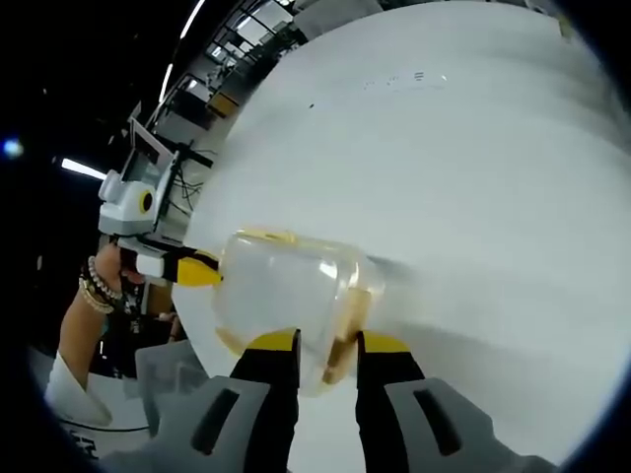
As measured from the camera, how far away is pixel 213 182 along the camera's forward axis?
1.890ft

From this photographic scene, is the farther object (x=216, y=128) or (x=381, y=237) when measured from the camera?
(x=216, y=128)

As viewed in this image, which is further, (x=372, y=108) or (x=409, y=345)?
(x=372, y=108)

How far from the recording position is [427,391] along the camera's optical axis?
0.052 metres

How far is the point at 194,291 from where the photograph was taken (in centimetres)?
44.1

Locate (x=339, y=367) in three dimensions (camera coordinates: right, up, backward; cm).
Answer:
(1.0, -7.8, -11.1)

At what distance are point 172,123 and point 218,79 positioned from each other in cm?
181.1

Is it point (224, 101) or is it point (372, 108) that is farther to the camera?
point (224, 101)

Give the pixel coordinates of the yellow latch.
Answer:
[345,317]

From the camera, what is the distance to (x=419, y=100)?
203 millimetres

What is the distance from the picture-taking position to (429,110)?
7.53 inches

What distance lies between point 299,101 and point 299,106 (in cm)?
2.9

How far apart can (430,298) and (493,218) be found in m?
0.087

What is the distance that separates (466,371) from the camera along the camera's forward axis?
0.356 feet

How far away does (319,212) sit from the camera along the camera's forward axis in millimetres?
249

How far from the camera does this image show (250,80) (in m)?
3.578

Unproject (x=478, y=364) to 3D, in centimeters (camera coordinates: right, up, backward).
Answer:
(11.9, -9.5, -10.5)

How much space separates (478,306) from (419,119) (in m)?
0.207
